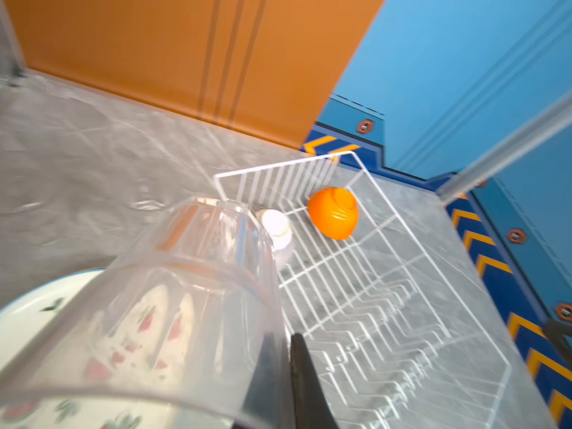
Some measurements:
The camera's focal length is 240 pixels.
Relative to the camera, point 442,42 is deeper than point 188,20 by 0.071 metres.
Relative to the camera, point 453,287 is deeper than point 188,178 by 0.168 metres.
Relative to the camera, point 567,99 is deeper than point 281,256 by 0.222 metres.
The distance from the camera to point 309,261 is 0.476 metres.
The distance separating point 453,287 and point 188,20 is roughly 0.812 metres.
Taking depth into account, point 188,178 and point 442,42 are 0.579 metres apart.
